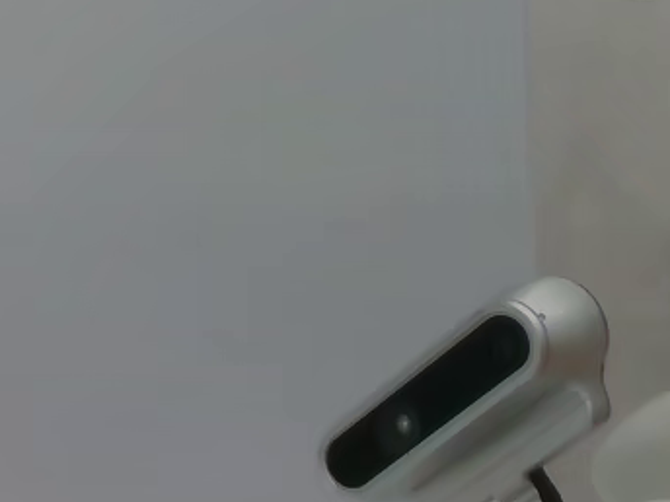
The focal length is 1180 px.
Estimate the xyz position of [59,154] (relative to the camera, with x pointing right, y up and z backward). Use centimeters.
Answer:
(-17.0, 5.9, -72.2)

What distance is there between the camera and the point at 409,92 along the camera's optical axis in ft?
2.28

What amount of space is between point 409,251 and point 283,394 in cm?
11.4

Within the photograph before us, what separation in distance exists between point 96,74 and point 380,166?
184mm

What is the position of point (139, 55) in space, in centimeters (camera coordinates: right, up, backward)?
(-11.9, 12.0, -71.3)

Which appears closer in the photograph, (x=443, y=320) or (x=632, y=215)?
(x=443, y=320)

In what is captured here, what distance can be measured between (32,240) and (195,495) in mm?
185

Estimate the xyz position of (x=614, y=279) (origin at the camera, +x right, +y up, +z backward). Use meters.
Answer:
(0.312, -0.031, -1.358)

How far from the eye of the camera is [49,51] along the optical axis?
2.361 feet

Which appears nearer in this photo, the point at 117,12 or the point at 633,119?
the point at 117,12

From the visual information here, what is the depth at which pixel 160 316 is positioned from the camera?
2.358ft

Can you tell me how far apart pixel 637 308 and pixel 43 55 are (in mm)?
838

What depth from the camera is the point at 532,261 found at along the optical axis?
68.6cm

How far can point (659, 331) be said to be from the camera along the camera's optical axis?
1.35 m

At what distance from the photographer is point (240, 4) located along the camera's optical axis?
704 mm

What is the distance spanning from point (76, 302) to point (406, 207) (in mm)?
210

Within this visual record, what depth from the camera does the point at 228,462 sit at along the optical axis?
2.357 feet

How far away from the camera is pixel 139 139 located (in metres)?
0.72

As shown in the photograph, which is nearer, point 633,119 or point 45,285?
point 45,285

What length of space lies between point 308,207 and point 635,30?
766mm

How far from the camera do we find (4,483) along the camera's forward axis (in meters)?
0.73
